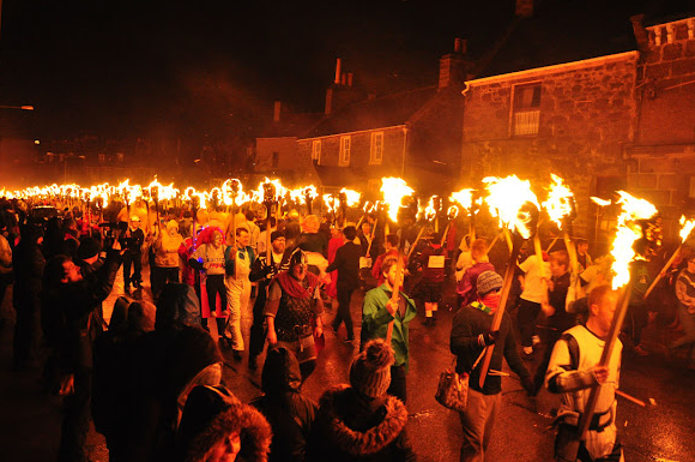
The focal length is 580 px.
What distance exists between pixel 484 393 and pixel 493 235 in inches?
659

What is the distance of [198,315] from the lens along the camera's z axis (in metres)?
4.00

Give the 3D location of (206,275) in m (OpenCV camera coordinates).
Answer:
(-2.16, 0.68, 8.92)

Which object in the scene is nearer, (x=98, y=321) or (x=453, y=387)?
(x=453, y=387)

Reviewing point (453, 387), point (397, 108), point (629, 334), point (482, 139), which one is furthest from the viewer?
point (397, 108)

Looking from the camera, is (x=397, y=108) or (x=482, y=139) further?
(x=397, y=108)

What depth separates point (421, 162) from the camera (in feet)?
105

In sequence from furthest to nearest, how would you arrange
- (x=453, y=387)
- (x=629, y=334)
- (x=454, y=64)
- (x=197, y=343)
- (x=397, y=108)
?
(x=397, y=108) → (x=454, y=64) → (x=629, y=334) → (x=453, y=387) → (x=197, y=343)

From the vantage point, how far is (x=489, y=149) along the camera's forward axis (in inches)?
822

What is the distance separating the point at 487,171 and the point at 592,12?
6.50m

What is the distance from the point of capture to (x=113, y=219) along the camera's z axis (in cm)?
1711

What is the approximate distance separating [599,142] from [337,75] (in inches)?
1171

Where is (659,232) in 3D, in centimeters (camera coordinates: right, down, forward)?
(210, 1, 386)

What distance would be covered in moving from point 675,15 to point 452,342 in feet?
47.1

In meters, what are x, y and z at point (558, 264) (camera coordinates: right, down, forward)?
(3.09, 0.49, 8.41)

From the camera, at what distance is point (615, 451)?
388 cm

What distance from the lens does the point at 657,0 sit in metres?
15.8

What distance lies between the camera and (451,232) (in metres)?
18.5

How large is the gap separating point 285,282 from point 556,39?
1748 cm

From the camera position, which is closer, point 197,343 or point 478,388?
point 197,343

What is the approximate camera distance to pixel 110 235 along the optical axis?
8323 millimetres

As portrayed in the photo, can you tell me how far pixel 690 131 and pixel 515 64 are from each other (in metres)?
6.93

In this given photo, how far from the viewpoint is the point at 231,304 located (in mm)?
8604
